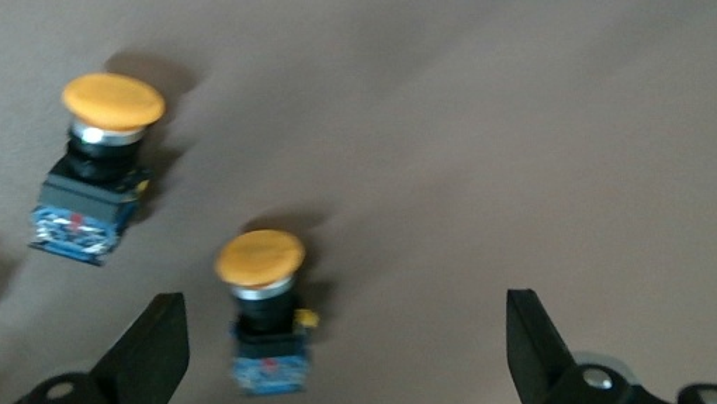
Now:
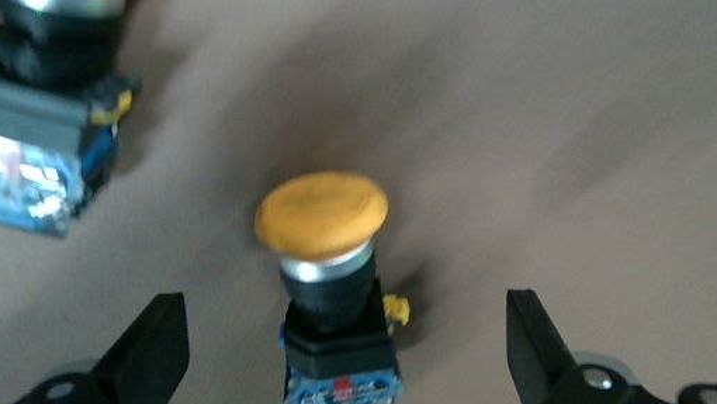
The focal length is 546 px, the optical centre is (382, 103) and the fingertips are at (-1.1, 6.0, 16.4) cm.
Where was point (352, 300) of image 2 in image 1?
[278, 311]
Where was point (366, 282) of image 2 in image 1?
[288, 301]
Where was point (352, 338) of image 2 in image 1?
[276, 335]
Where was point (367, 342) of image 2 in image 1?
[286, 338]
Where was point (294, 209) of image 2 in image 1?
[242, 255]
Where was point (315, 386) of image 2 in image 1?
[253, 363]
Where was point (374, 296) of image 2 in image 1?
[293, 309]
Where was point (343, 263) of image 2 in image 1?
[272, 289]
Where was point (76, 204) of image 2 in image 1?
[111, 246]
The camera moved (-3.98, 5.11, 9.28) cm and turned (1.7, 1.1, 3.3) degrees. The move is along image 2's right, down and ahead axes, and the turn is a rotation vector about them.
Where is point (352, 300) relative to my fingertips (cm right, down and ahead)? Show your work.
In image 1: (278, 311)
Lens distortion: small
Without the rotation = (278, 311) rotated by (-1.7, -1.1, -3.3) degrees = (279, 337)
Shift in x = 279 - 352 = -73 px
Pixels from centre = 279 - 382 = -103 px
Depth = (focal length * move right - pixels from centre * move ahead) / shift = (546 * (-3.98) - (-103) * 9.28) / (-73) = (-2173.08 - (-955.84)) / (-73) = -1217.24 / (-73) = 16.7 cm
Right of the camera = (x - centre x) * depth / focal length = (352 - 382) * 16.7 / 546 = -0.9 cm
Down from the camera = (y - centre y) * depth / focal length = (300 - 103) * 16.7 / 546 = 6.0 cm
From the fingertips = (right, down, depth) - fingertips = (-0.9, 6.0, 16.7) - (-1.1, 6.0, 16.4) = (0.2, 0.0, 0.3) cm
If I closed now, would that point be between the fingertips? yes
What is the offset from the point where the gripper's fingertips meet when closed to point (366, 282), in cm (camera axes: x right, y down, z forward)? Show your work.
In image 1: (288, 301)
Lens distortion: small
Without the rotation = (288, 301) rotated by (-1.7, -1.1, -3.3) degrees = (288, 326)
Shift in x = 288 - 366 = -78 px
Pixels from centre = 288 - 382 = -94 px
Depth = (focal length * move right - pixels from centre * move ahead) / shift = (546 * (-3.98) - (-94) * 9.28) / (-78) = (-2173.08 - (-872.32)) / (-78) = -1300.76 / (-78) = 16.7 cm
Right of the camera = (x - centre x) * depth / focal length = (366 - 382) * 16.7 / 546 = -0.5 cm
Down from the camera = (y - centre y) * depth / focal length = (282 - 103) * 16.7 / 546 = 5.5 cm
From the fingertips = (right, down, depth) - fingertips = (-0.5, 5.5, 16.7) - (-1.1, 6.0, 16.4) = (0.6, -0.5, 0.3) cm
If I closed now, would that point be between the fingertips? yes
